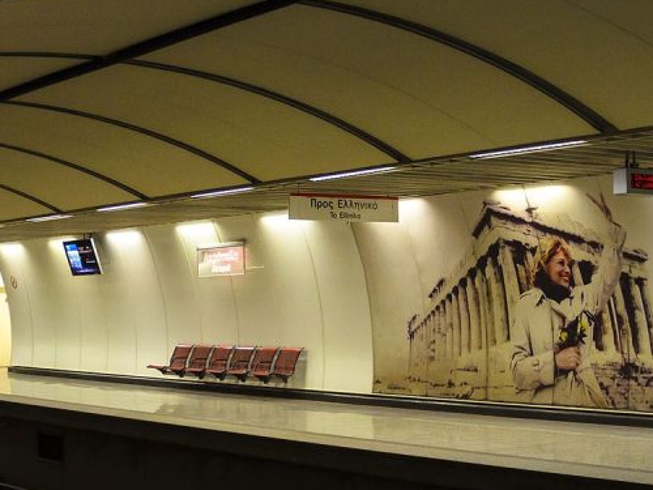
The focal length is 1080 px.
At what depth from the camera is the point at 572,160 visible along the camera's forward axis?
35.3 ft

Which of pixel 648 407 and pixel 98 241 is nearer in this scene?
pixel 648 407

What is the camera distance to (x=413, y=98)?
9478mm

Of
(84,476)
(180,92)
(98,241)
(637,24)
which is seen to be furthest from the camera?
(98,241)

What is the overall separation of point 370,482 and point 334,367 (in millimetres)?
6974

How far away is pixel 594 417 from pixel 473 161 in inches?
139

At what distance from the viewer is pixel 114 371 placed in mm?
20735

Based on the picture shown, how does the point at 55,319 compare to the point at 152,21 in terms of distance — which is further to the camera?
the point at 55,319

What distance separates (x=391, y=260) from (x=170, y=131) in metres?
4.40

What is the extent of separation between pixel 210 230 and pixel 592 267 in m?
7.12

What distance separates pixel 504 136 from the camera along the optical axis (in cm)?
983

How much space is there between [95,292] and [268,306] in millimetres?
5186

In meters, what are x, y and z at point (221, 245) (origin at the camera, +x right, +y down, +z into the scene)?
(-1.70, 0.00, 17.50)

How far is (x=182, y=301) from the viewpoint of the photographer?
18.9m

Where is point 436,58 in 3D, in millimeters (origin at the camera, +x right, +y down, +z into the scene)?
(859, -1465, 8634)

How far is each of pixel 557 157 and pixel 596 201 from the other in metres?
2.16

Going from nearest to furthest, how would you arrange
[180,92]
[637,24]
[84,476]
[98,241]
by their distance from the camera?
[637,24] → [180,92] → [84,476] → [98,241]

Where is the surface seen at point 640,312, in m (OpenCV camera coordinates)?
(3.40, 0.74, 12.15)

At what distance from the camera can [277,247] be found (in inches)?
653

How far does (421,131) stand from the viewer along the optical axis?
1011 centimetres

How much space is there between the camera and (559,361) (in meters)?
13.0

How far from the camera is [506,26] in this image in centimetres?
787

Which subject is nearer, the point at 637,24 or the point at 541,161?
the point at 637,24
